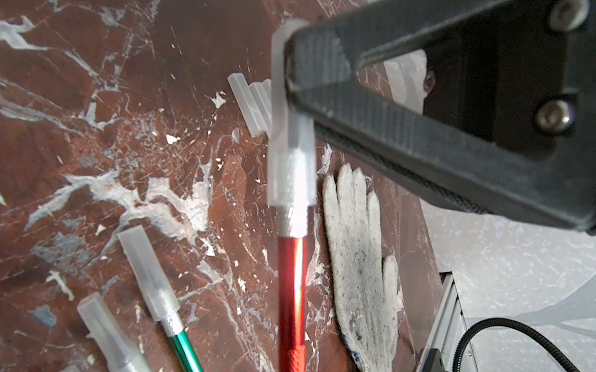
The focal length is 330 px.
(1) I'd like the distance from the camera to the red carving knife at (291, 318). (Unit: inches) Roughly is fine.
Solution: roughly 3 in
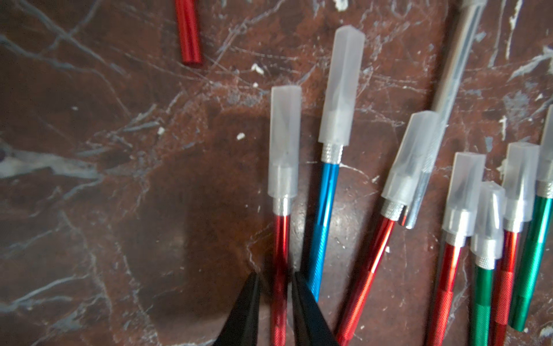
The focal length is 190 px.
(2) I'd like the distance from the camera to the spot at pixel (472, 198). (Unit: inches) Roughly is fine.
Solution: roughly 4 in
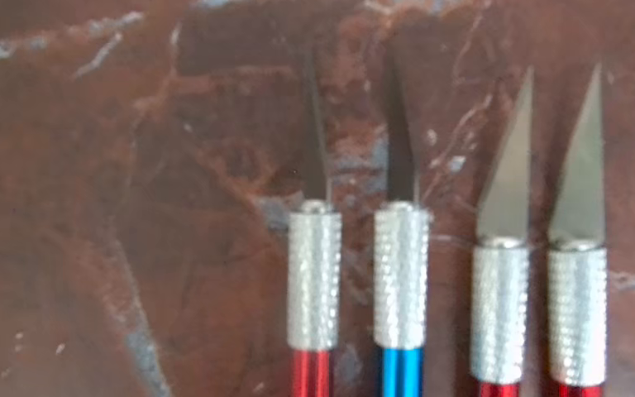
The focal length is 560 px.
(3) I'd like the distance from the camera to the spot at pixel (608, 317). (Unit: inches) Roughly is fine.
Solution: roughly 4 in
